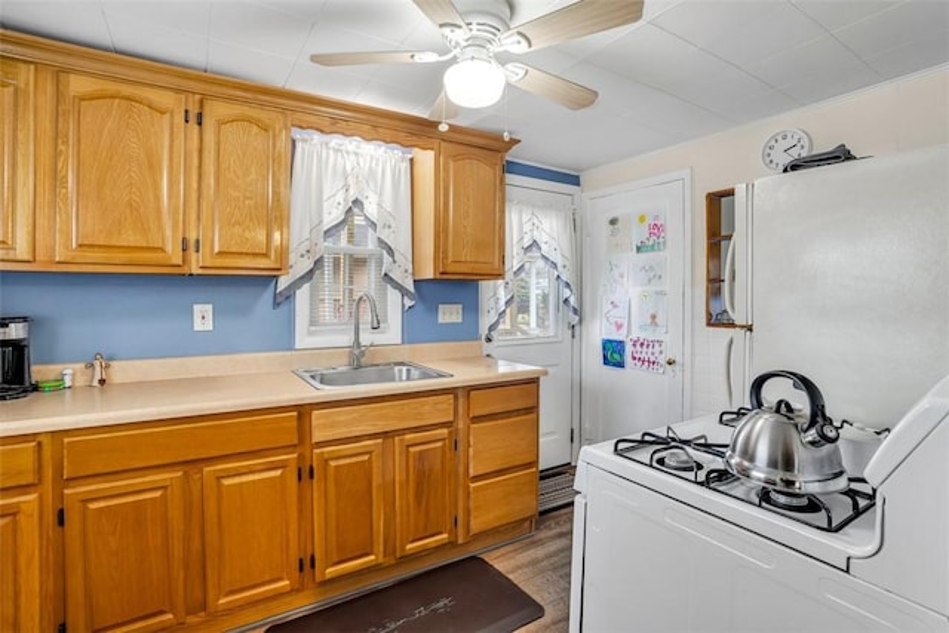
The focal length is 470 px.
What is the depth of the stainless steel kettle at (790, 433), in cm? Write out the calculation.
Edges: (721, 422), (834, 423)
Real span ≈ 23.0 cm
Span in the image = sqrt((834 - 721)^2 + (423 - 422)^2) = 113 px
Depth = focal length * real span / span in the image = 470 * 23.0 / 113 = 95.7 cm
